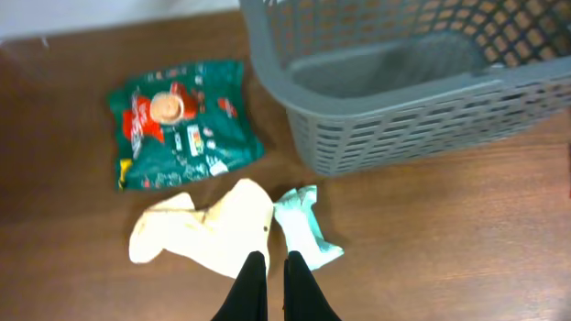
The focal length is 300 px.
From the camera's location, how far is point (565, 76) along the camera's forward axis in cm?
21.1

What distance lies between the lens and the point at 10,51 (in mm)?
630

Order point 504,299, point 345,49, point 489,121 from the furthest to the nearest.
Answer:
point 345,49 → point 504,299 → point 489,121

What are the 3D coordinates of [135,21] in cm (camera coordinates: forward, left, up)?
(64.7, 32.8, 30.3)

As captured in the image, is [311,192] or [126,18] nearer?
[311,192]

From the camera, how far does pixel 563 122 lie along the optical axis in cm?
50.1

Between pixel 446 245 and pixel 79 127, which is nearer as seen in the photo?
pixel 446 245

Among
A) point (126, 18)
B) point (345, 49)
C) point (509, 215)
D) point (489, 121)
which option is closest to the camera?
point (489, 121)

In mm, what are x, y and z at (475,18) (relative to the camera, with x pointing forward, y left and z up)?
(509, -328, 245)

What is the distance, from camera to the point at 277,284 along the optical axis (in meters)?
0.425

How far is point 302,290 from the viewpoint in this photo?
69 millimetres

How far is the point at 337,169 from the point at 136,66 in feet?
1.514

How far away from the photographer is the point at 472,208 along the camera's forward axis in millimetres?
453

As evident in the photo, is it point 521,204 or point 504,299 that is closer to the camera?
point 504,299

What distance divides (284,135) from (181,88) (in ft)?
0.604

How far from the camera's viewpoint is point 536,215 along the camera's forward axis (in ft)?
1.459

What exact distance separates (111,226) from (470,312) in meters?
0.545

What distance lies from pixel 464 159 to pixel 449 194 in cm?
7.0

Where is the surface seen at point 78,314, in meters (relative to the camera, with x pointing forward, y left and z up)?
(0.423, 0.297, -0.220)

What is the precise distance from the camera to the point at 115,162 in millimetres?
491

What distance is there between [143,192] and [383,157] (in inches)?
15.00

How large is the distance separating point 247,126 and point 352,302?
0.314 m

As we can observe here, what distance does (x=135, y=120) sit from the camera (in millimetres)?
469
